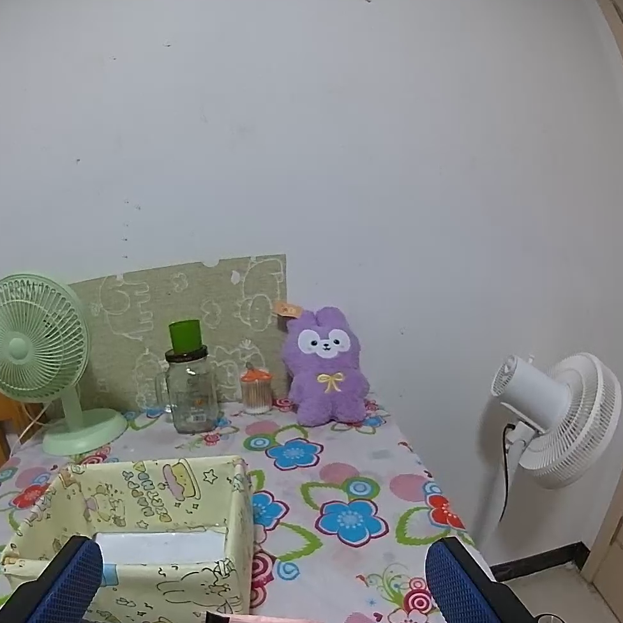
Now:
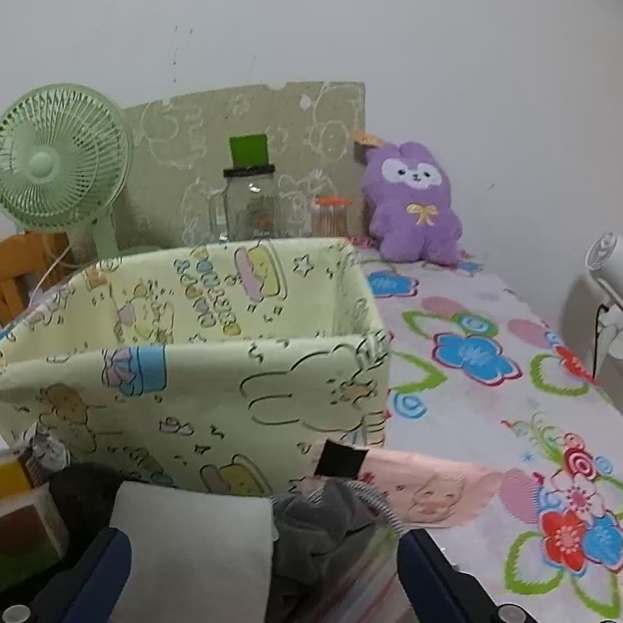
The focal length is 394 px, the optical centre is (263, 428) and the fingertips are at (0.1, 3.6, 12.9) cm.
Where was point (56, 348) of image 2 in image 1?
[47, 535]
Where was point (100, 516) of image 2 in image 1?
out of view
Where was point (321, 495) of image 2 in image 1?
out of view
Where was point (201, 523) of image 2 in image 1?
out of view
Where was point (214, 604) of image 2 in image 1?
out of view
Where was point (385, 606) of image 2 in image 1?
out of view
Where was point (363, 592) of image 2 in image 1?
out of view
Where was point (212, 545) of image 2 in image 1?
out of view
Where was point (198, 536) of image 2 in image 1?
out of view
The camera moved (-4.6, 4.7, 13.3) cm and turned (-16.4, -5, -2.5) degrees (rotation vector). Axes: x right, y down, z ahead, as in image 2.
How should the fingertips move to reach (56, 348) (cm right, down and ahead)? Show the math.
Match in image 1: (47, 535)
Lens distortion: too large to triangulate
Estimated depth ≈ 22.4 cm
Right of the camera ≈ -13.2 cm
Down from the camera ≈ -5.2 cm
From the fingertips = (right, down, depth) - fingertips = (-13.2, -5.2, 22.4) - (0.1, 3.6, 12.9) = (-13.3, -8.8, 9.5) cm
Between the fingers? no
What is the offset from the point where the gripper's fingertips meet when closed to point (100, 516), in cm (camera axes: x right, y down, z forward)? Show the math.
Match in image 1: out of view, so can't triangulate
Estimated depth ≈ 15.5 cm
Right of the camera ≈ -6.9 cm
Down from the camera ≈ 3.8 cm
From the fingertips = (right, down, depth) - fingertips = (-6.9, 3.8, 15.5) - (0.1, 3.6, 12.9) = (-7.0, 0.2, 2.6) cm
Between the fingers? no
